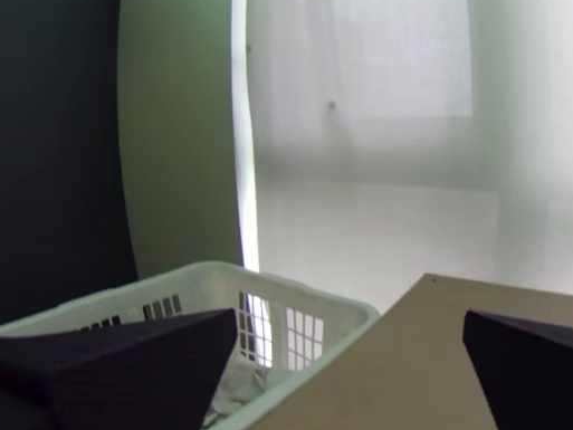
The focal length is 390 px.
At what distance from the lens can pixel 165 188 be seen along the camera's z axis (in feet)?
3.44

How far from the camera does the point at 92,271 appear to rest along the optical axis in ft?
3.74

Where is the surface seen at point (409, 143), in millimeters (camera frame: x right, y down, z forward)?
(201, -120, 609)

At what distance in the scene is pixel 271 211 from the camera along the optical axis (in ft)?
2.71

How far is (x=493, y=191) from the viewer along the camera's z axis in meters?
0.54

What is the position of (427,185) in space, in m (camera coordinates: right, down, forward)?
(0.232, -0.049, 0.608)

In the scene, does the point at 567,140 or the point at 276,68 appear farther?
the point at 276,68

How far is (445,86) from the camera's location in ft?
1.81

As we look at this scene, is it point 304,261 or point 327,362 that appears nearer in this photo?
point 327,362

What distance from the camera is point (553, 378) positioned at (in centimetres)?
5.6

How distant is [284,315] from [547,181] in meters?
0.47

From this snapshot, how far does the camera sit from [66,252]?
1.06 m

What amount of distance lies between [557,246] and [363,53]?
1.514 feet

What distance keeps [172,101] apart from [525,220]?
859 millimetres

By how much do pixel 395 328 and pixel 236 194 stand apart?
1.744 feet

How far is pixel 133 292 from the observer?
2.071 feet

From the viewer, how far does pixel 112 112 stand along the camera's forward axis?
1.13 meters

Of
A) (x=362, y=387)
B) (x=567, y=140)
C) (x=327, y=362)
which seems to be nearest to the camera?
(x=362, y=387)

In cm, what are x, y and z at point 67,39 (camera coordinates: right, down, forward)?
(-68.0, -51.8, 94.0)

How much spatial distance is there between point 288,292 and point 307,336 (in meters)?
0.08

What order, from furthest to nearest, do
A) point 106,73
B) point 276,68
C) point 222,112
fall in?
1. point 106,73
2. point 222,112
3. point 276,68

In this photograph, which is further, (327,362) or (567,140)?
(567,140)

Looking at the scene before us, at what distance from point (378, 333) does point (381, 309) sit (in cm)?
29.5
